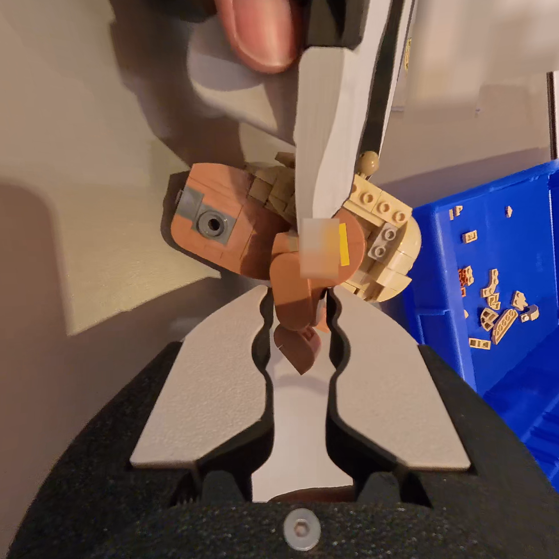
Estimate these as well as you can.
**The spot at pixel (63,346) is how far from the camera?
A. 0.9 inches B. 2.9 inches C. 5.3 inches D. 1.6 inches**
C. 5.3 inches

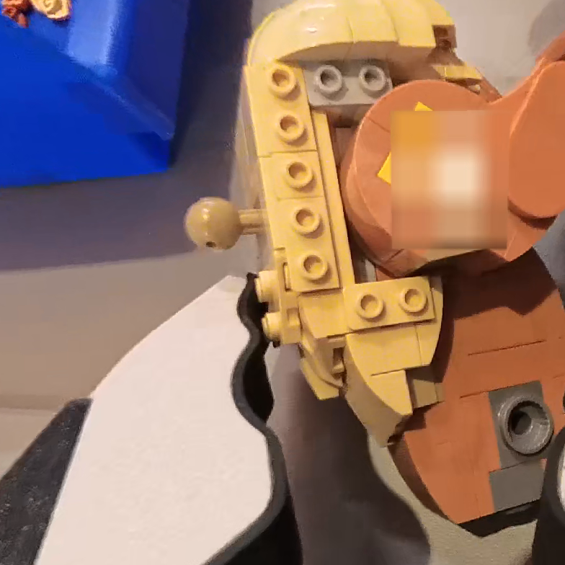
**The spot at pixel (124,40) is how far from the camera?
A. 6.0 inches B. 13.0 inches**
A. 6.0 inches

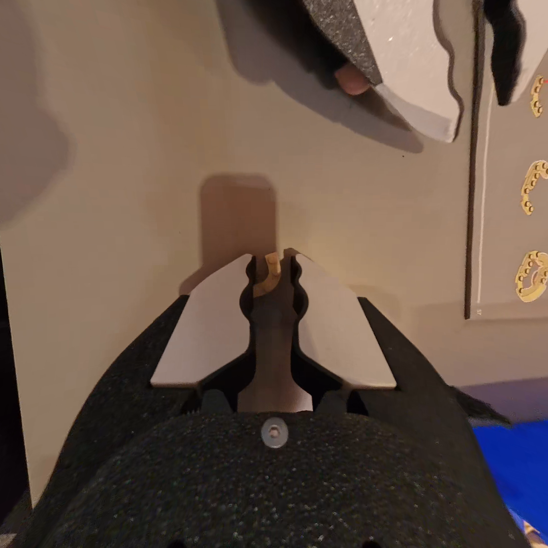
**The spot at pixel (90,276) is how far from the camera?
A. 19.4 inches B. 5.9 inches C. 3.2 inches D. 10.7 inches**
B. 5.9 inches

